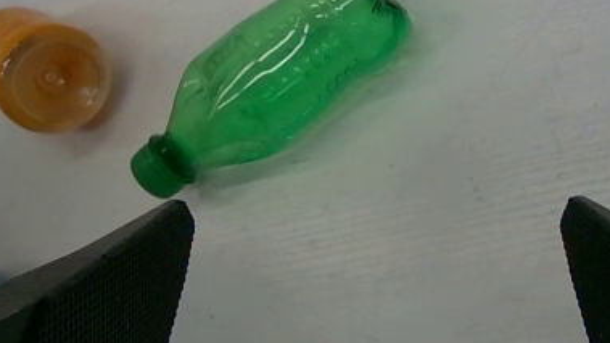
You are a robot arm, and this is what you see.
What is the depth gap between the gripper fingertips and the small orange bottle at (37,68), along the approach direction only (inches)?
6.4
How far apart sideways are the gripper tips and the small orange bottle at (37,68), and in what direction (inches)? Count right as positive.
-7.4
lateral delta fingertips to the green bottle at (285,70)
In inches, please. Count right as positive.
-1.8
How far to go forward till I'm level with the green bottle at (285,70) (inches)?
5.1
